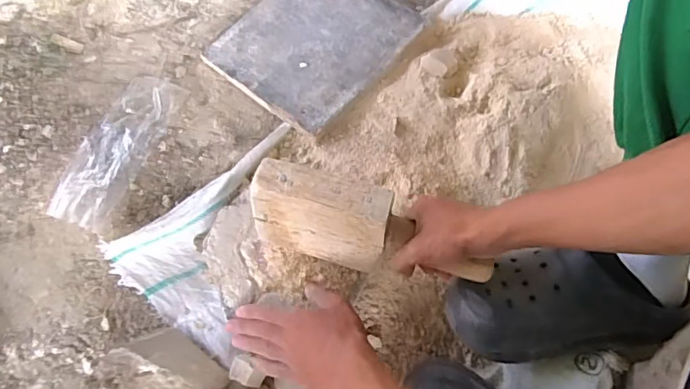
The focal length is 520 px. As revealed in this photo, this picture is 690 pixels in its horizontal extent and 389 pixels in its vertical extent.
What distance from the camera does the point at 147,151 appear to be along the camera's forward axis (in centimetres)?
72.1

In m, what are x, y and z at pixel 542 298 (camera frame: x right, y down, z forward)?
(0.202, 0.107, 0.529)

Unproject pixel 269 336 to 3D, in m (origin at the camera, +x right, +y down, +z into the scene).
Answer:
(-0.081, 0.152, 0.552)

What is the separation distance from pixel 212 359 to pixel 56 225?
294mm

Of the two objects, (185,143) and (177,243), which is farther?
(185,143)

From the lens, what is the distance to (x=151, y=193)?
2.300 feet

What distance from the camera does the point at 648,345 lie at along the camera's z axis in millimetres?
550

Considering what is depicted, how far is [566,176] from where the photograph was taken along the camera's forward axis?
24.87 inches

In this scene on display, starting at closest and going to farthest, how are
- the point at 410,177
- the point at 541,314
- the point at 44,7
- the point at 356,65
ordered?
1. the point at 541,314
2. the point at 410,177
3. the point at 356,65
4. the point at 44,7

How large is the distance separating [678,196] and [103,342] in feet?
2.05

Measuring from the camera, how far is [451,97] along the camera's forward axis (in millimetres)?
677

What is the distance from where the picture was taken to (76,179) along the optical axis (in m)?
0.69

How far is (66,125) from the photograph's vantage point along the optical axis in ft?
2.39

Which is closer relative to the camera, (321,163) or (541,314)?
(541,314)

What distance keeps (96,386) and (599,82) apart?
0.69 m

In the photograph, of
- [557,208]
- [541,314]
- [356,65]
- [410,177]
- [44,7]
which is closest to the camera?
[557,208]

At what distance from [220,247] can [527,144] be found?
391mm

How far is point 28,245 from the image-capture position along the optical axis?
2.264 feet

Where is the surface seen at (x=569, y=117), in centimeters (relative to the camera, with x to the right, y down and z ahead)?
(27.9, -9.6, 64.2)

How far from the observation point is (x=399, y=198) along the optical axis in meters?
0.63

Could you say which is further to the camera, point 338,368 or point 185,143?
point 185,143

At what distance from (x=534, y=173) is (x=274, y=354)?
370 mm

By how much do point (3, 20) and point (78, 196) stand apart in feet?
1.15
